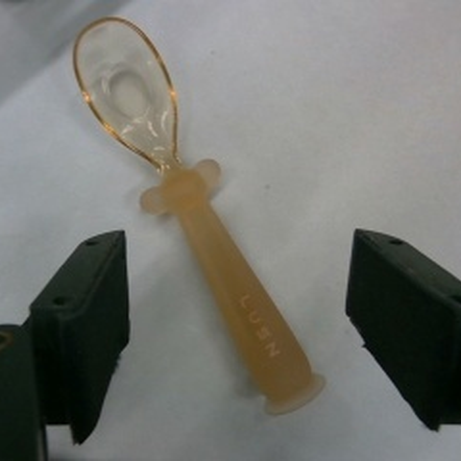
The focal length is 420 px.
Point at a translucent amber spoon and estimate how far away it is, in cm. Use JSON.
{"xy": [125, 81], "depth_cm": 14.0}
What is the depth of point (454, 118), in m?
0.151
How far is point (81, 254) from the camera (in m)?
0.087
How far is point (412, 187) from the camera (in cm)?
14.8
